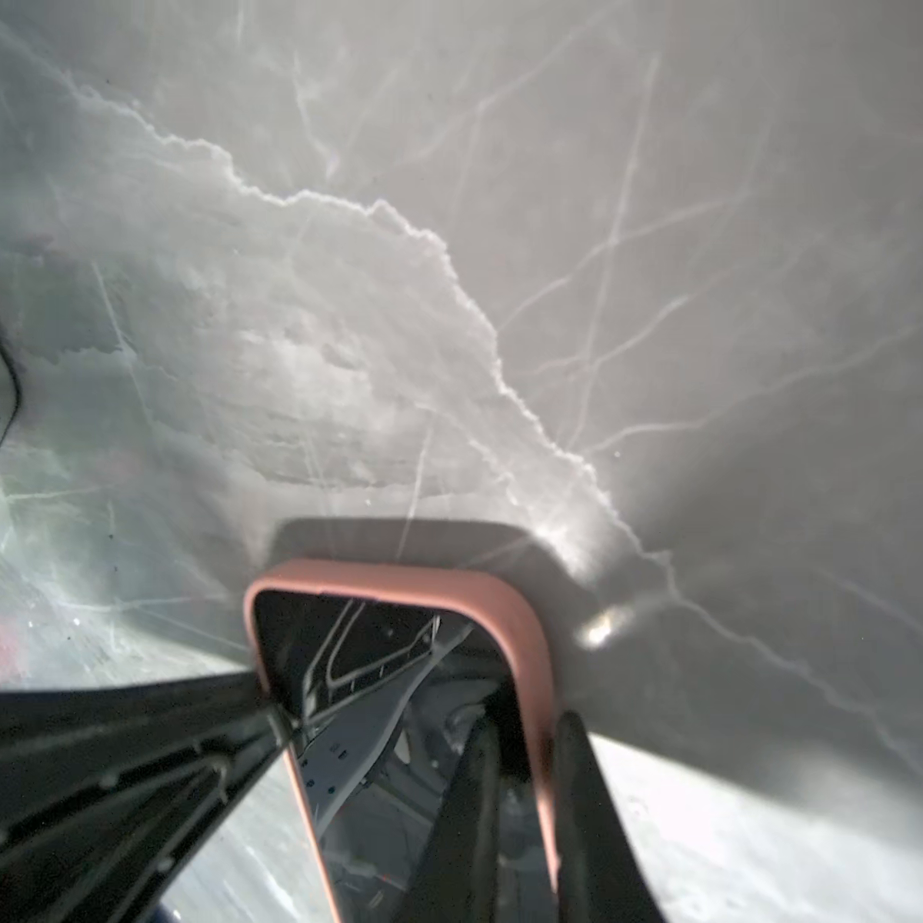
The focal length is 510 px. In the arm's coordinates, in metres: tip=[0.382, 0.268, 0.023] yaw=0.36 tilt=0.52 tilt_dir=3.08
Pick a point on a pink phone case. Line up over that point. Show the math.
Pink phone case: pixel (470, 594)
Going straight down, the gripper lands at: (517, 737)
Offset right in the picture ~ -0.011 m
Offset up in the picture ~ 0.024 m
Picture right, in the arm's axes = (cos(yaw), sin(yaw)) = (cos(0.36), sin(0.36)) = (0.936, 0.352)
Picture up, in the arm's axes = (-sin(yaw), cos(yaw)) = (-0.352, 0.936)
Move = offset right * picture right + offset up * picture up = -0.011 * (0.936, 0.352) + 0.024 * (-0.352, 0.936) = (-0.019, 0.019) m
New position = tip + move = (0.382, 0.268) + (-0.019, 0.019) = (0.363, 0.287) m
Distance to move = sqrt((-0.019)**2 + 0.019**2) = 0.027 m
Lined up before moving (within 0.02 m)? 0.027 >= 0.02, so no
